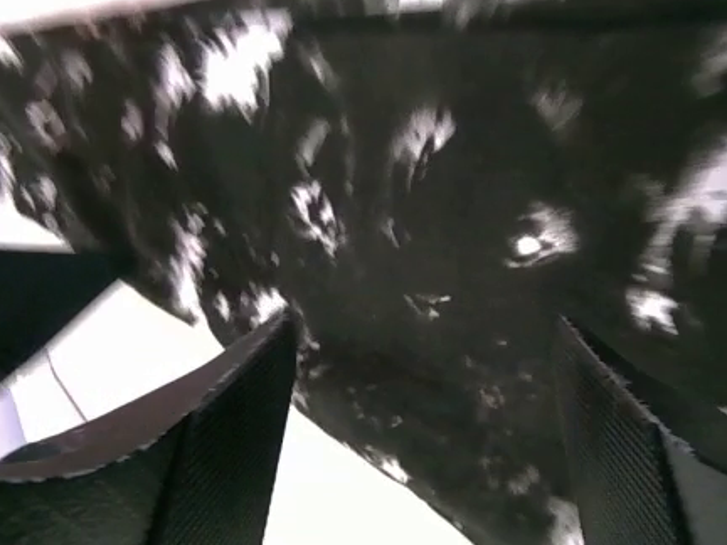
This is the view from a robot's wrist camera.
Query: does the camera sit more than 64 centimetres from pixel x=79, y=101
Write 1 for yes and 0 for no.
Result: 0
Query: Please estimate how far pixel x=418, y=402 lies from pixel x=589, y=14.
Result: approximately 17.2 centimetres
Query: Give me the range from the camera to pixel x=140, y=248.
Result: approximately 46.3 centimetres
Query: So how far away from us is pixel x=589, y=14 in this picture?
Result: approximately 19.8 centimetres
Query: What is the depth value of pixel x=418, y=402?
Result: approximately 29.0 centimetres
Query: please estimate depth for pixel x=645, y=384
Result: approximately 10.2 centimetres
